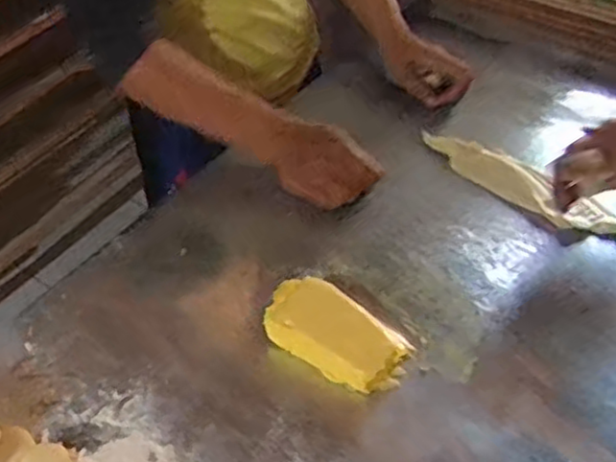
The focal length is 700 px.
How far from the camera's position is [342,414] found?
68.5 centimetres

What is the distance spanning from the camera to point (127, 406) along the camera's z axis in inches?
27.21

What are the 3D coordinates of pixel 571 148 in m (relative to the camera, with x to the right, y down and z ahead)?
(0.270, -0.083, 0.764)

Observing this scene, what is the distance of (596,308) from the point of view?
761 mm

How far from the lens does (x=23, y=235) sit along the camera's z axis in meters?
1.943

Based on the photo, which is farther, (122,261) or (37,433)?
(122,261)

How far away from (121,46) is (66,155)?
1240mm

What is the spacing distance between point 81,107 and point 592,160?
58.93 inches

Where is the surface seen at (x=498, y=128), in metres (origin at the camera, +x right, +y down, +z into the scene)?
(0.260, -0.138, 1.014)

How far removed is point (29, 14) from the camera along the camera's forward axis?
5.041 ft

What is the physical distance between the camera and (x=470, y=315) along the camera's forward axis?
0.750 meters

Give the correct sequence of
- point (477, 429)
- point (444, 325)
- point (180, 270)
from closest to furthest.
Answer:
point (477, 429)
point (444, 325)
point (180, 270)

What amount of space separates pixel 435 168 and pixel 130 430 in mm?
505

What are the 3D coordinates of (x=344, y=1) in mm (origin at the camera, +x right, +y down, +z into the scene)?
(52, -340, 1095)

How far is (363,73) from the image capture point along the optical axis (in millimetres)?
1033

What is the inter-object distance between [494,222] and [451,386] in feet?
0.766

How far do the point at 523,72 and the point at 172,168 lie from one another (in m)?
0.539

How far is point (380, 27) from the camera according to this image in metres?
1.059

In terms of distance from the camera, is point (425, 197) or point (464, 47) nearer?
point (425, 197)

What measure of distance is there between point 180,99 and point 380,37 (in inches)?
13.47

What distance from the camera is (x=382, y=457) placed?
0.651 meters

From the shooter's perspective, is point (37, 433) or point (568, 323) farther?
point (568, 323)

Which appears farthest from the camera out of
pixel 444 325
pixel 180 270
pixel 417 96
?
pixel 417 96
